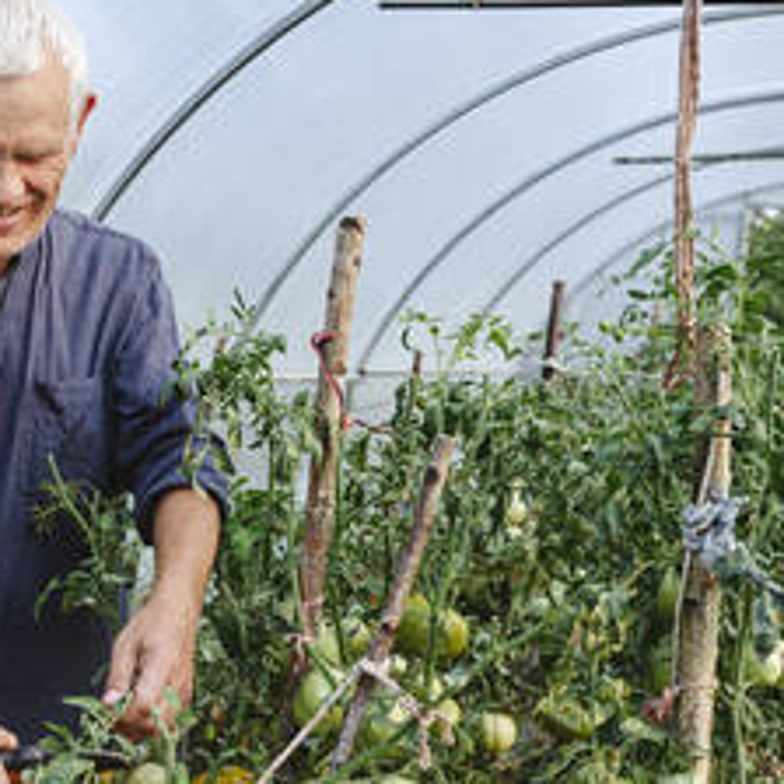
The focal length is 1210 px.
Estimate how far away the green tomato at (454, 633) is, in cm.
169.3
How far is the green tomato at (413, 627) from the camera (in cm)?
166.2
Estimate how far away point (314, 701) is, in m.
1.446
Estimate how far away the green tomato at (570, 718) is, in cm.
154.5
